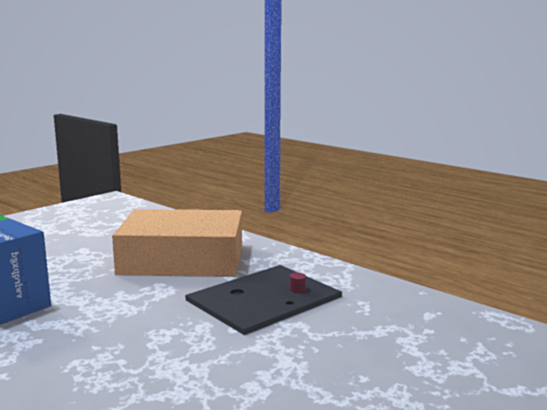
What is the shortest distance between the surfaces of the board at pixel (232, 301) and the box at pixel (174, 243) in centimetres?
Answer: Approximately 2.2 centimetres
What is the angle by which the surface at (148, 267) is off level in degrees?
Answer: Approximately 90 degrees
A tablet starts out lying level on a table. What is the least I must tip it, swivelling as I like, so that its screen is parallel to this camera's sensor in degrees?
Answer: Approximately 74 degrees
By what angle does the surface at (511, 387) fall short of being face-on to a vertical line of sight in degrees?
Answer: Approximately 0 degrees
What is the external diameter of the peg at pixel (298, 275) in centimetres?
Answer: Approximately 2.4 centimetres
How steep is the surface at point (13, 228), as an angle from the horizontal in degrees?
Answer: Approximately 0 degrees
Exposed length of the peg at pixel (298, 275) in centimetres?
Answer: Approximately 2.3 centimetres
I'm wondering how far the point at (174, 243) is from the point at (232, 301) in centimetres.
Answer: Approximately 15.6 centimetres
